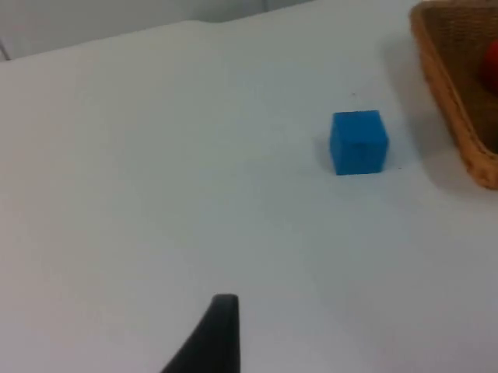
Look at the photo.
estimated width of the blue cube: 66 mm.
the blue cube or the basket in front: The blue cube.
the basket at (454, 31) to the blue cube at (359, 136) straight line: 265 mm.
